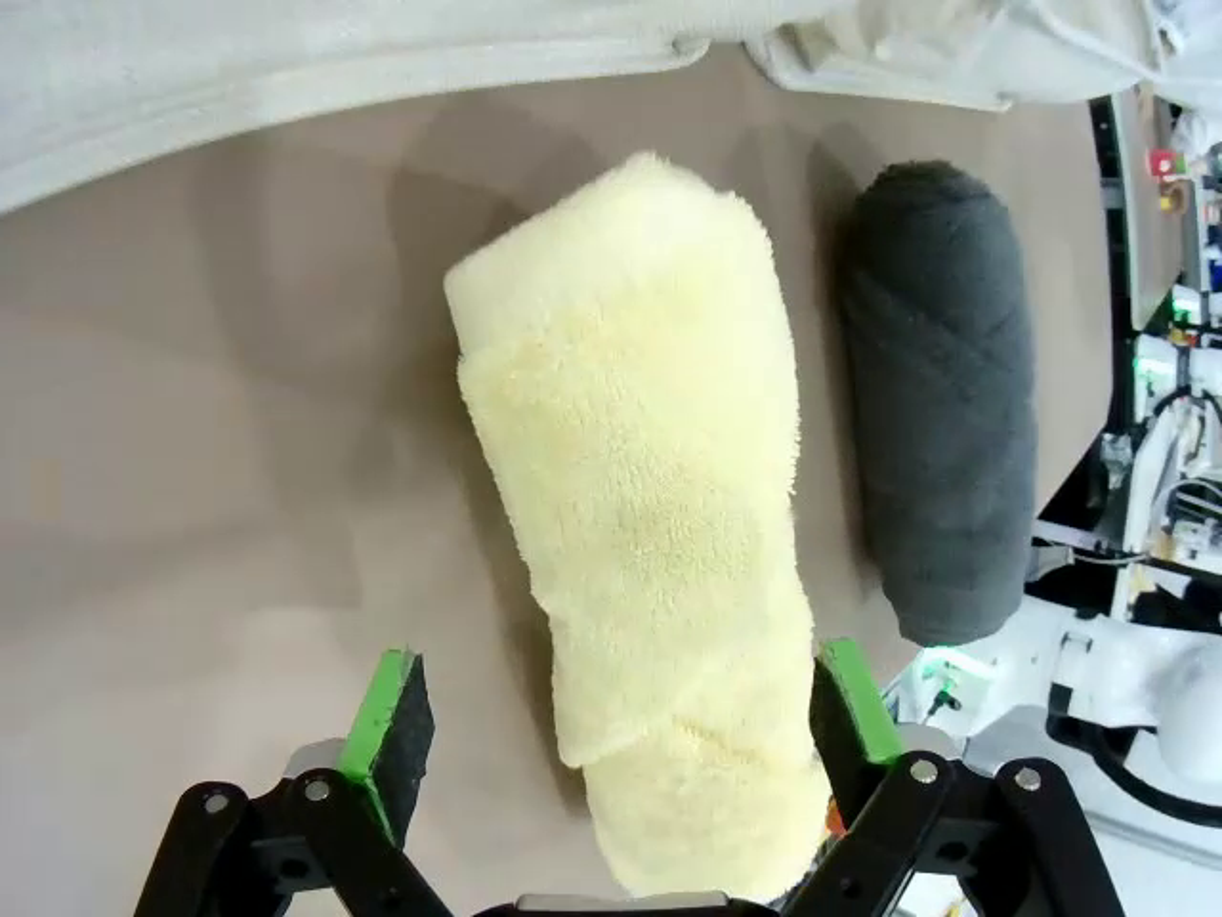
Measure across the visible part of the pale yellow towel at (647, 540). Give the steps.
True size ≈ 6.5 cm
Edges: (527, 569), (790, 506)
Size in the image = √((790 − 527)² + (569 − 506)²) = 270 px
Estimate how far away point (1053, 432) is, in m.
0.49
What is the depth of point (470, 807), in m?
0.20
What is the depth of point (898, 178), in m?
0.24
